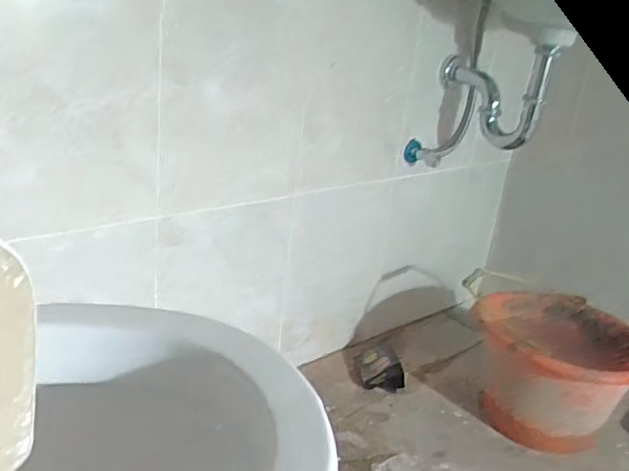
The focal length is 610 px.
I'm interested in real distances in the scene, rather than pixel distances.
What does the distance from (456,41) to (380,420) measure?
2.314ft

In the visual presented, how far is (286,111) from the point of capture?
95.3cm

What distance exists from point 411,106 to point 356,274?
0.342m

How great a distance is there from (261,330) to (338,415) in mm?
202

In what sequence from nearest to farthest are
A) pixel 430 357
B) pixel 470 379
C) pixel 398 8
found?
pixel 398 8
pixel 470 379
pixel 430 357

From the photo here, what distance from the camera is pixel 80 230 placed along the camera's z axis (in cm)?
78.3

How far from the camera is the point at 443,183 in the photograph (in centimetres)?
127.2

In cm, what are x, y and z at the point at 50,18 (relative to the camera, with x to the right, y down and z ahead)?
(-29.5, -24.3, 67.9)

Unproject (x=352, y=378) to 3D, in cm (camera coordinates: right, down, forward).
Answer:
(7.3, 27.3, 116.0)

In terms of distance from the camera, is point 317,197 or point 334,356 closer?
point 317,197

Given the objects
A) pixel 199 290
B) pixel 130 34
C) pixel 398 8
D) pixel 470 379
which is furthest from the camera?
pixel 470 379

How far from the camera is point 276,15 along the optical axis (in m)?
0.855

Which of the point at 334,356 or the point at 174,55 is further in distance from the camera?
the point at 334,356

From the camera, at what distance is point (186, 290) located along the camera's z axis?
3.007 ft

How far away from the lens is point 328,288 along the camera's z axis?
1.156m

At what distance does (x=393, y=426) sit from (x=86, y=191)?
24.55 inches

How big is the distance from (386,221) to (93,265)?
597 millimetres

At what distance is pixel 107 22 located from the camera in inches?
28.25

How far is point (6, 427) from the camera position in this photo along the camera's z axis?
0.346 m

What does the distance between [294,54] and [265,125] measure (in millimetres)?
113

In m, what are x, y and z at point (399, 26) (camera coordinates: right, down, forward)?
(0.150, -0.366, 1.064)

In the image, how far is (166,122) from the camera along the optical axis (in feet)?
2.694
